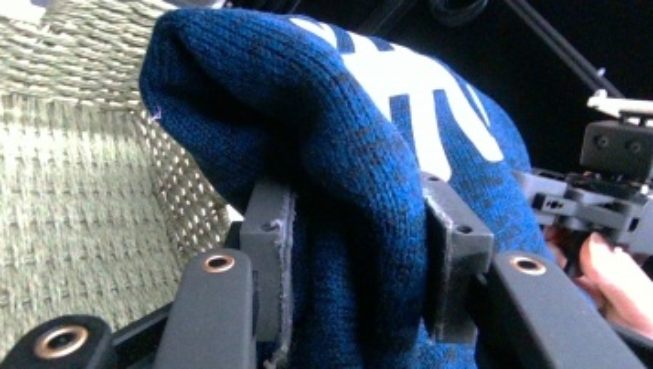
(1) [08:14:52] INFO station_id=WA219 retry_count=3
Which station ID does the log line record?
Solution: WA219
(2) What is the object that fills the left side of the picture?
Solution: It is a pale woven basket or a similar woven container.
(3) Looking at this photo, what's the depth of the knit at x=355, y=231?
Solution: 85 millimetres.
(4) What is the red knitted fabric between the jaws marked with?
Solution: The fabric is blue, not red, and it has white markings.
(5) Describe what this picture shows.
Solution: A gripper's grey jaws hold a blue knitted item with a white design beside a pale woven container, with part of a hand and another mechanical device at the right.
